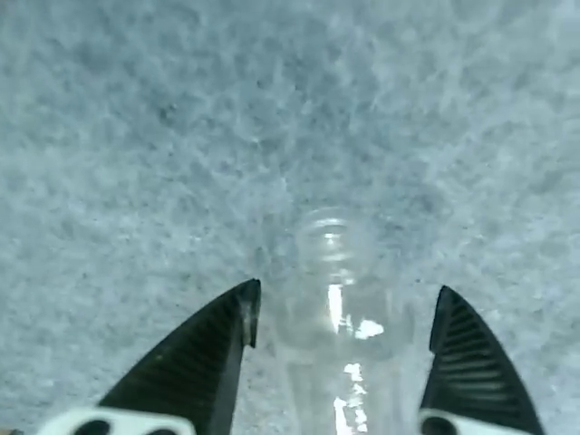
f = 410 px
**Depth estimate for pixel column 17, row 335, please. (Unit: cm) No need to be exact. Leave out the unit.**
16

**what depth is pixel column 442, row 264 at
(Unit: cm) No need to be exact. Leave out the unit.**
13

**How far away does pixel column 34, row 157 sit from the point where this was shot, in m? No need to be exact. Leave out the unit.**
0.12

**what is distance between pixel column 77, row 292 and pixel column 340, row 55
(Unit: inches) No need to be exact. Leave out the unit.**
5

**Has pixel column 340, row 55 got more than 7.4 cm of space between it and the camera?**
yep

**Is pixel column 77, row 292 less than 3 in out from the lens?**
nope

